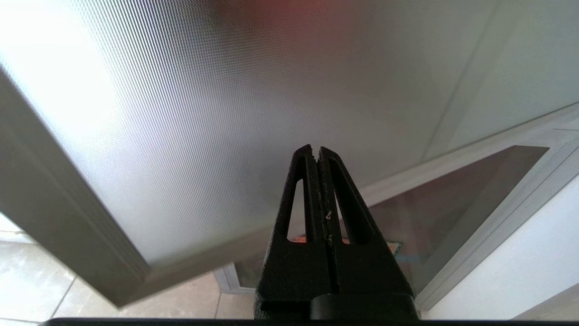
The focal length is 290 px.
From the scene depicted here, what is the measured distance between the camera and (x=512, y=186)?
48.0cm

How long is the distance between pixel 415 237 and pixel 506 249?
0.602 feet

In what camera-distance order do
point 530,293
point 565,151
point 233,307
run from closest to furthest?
1. point 565,151
2. point 530,293
3. point 233,307

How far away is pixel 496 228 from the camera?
566mm

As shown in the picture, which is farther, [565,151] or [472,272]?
[472,272]

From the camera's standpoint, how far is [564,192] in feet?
1.542

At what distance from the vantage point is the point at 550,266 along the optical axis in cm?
50.6

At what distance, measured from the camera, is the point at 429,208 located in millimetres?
546

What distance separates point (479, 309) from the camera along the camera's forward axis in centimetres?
70.1

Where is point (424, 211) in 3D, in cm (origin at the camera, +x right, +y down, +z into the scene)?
(25.6, 9.5, 55.4)

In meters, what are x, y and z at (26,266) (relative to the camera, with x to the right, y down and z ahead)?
(-1.078, 0.432, 1.174)

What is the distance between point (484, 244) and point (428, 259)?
13.0 cm

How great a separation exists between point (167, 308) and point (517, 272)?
43.62 inches

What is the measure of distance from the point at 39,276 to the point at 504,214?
157.3 centimetres

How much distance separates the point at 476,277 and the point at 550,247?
0.793 feet

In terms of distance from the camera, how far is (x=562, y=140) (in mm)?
402

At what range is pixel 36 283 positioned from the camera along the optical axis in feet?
3.718

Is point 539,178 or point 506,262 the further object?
point 506,262

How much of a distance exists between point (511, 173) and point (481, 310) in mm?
425

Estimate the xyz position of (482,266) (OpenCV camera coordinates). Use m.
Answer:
(0.454, 0.248, 0.682)

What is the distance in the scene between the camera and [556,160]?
430 millimetres

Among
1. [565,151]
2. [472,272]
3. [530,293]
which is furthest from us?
[472,272]
